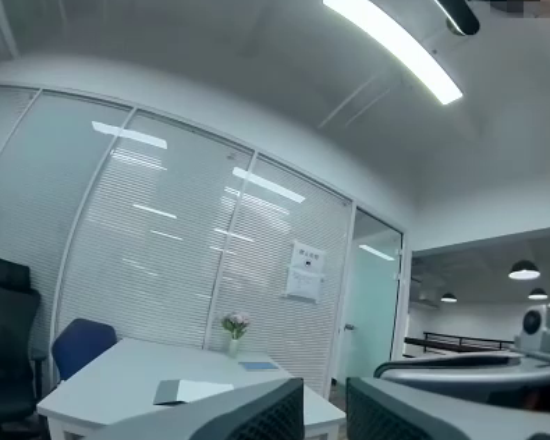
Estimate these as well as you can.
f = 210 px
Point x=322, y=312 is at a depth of 165.3 cm.
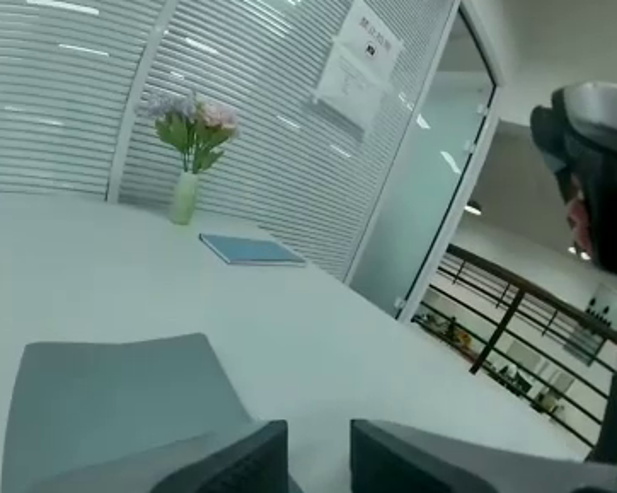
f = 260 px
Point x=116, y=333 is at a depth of 19.5 cm.
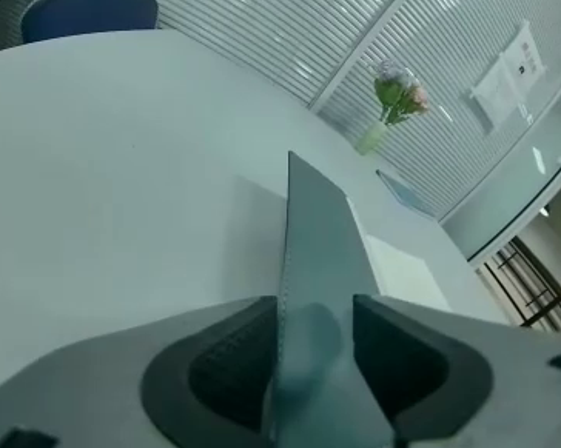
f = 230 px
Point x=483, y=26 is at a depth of 49.2 cm.
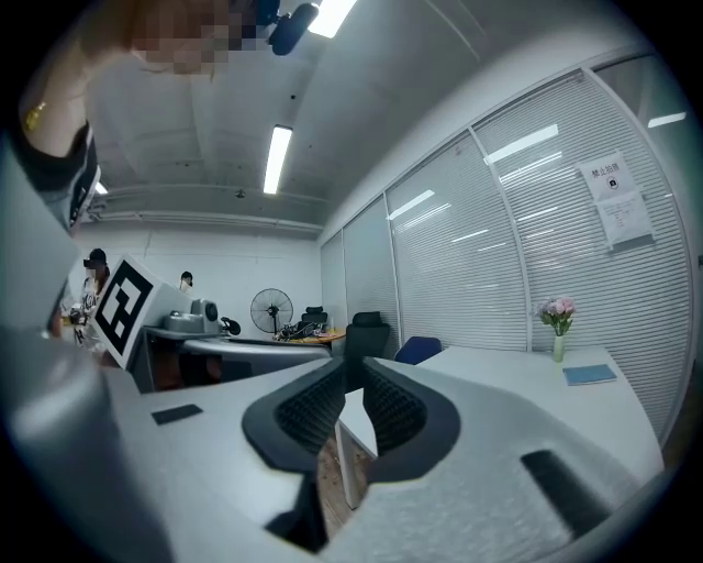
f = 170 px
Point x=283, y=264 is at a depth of 340.8 cm.
